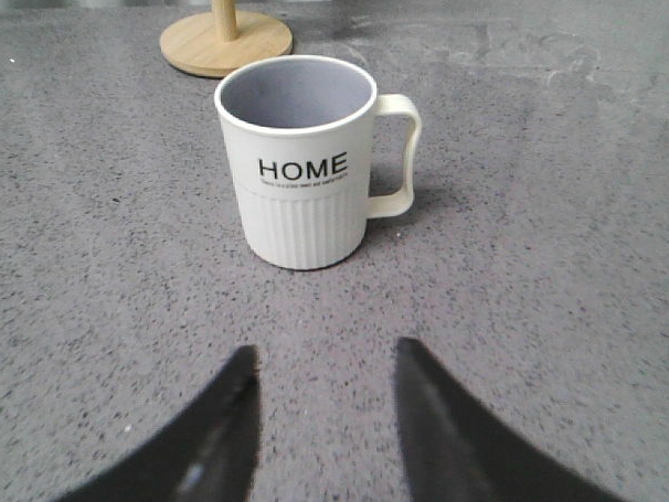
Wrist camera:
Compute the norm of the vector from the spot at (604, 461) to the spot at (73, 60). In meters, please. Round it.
0.53 m
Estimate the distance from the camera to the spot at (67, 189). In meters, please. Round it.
0.37 m
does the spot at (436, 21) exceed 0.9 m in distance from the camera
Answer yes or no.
no
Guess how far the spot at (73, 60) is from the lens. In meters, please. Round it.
0.51 m
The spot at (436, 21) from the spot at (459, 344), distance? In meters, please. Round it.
0.42 m
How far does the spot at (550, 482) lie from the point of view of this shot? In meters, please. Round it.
0.07 m
